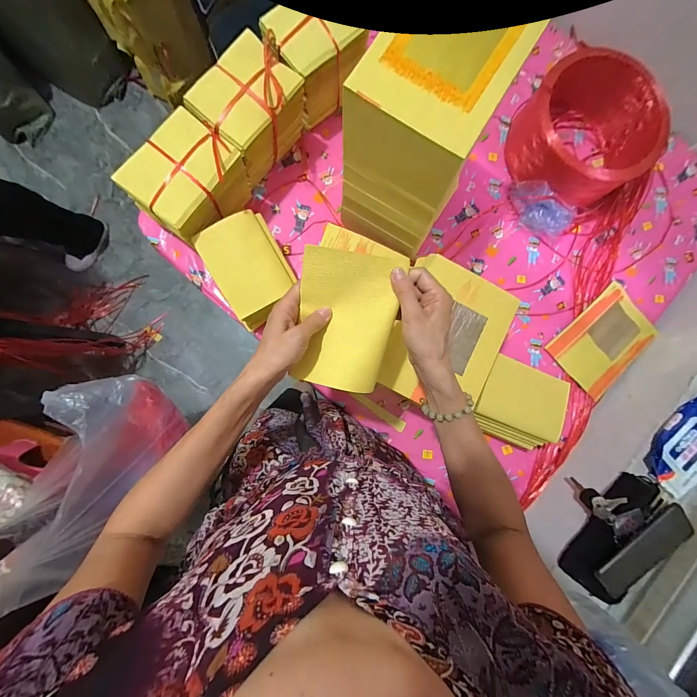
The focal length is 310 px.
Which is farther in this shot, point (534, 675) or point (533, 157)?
point (533, 157)

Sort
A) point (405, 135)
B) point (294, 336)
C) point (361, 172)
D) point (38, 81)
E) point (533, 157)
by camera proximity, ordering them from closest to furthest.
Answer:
1. point (294, 336)
2. point (405, 135)
3. point (361, 172)
4. point (533, 157)
5. point (38, 81)

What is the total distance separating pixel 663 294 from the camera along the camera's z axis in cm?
72.5

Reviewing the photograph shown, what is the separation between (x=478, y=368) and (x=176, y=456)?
439 millimetres

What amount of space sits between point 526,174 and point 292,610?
0.855 meters

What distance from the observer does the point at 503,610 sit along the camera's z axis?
0.667 ft

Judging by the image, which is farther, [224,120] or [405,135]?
[224,120]

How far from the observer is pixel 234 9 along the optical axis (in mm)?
972

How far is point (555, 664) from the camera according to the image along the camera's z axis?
0.571 feet

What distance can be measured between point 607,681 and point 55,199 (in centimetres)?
198.5

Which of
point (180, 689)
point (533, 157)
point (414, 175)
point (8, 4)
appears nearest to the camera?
point (180, 689)

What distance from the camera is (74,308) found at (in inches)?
50.85

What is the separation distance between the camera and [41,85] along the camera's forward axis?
1.204 meters

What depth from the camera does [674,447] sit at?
527 mm

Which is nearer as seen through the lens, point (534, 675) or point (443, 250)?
point (534, 675)

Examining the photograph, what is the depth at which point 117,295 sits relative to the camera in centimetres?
130.2

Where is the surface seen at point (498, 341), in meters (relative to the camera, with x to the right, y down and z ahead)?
(0.247, -0.011, 0.511)

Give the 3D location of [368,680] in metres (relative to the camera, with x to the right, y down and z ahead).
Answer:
(0.010, 0.157, 0.147)

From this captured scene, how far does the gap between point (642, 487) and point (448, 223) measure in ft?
1.951

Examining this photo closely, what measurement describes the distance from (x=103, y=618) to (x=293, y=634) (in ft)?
0.491

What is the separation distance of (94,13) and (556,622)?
1.982 meters

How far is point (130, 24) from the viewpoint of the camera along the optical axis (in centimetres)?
101.3

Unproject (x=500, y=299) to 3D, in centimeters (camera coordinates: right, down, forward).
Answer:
(24.5, -7.8, 50.1)
